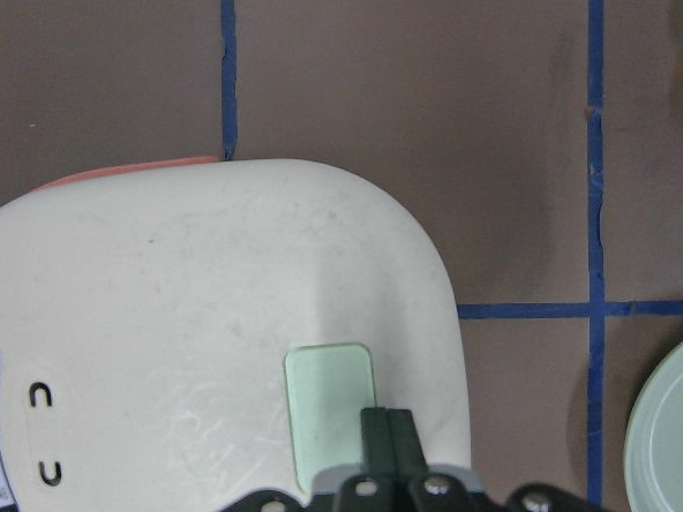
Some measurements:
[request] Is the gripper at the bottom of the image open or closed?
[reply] The gripper appears to be closed, as its two dark fingers are together.
[request] Which is closer to where the photo was taken from, the spot at (563, 113) or the spot at (304, 332)? Reply in plain English.
[reply] The spot at (304, 332) is nearer the lens.
[request] Along the viewing direction, how far away is the point at pixel (330, 414)? Reply in plain English.
[reply] Roughly 18.8 cm from the viewpoint.
[request] how far between the point at pixel (330, 414) and the spot at (563, 113)
Reply in plain English.
[reply] 27.0 cm or so.
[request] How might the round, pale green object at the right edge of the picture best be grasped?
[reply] It would be advisable to grip it by its rim.
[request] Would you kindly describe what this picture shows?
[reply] The picture shows a large white object with rounded corners and a pale green rectangle near a dark gripper, resting on a brown surface marked with blue tape, with part of a round, pale green object at the right.
